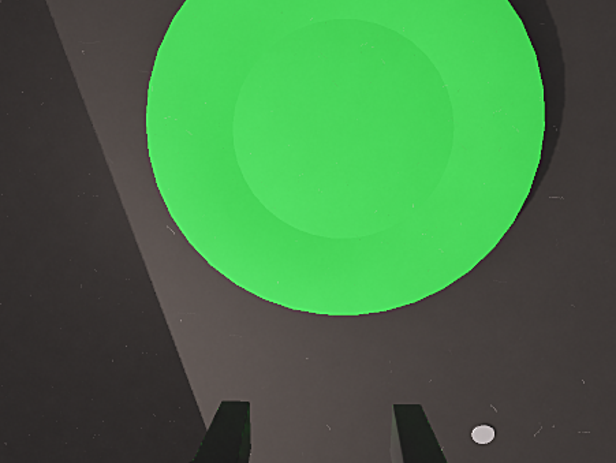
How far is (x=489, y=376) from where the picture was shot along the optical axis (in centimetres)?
45.6

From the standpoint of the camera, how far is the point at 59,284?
117.0 cm

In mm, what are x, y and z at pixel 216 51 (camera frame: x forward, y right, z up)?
(366, -59, 117)

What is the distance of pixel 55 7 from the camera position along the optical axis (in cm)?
37.1

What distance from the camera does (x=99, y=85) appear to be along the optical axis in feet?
1.271

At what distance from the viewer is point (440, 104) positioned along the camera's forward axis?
14.90 inches

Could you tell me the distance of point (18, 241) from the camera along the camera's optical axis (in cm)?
113.9

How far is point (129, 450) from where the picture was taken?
4.307ft

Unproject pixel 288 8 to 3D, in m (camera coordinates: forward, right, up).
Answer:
(0.357, -0.012, 0.141)

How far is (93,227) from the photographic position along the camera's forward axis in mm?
1122

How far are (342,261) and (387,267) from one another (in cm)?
3.3

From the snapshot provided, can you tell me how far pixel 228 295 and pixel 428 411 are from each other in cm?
19.1

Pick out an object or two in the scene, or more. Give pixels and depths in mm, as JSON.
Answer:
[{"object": "plate", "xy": [344, 116], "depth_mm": 384}, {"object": "coin", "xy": [482, 433], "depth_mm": 474}]
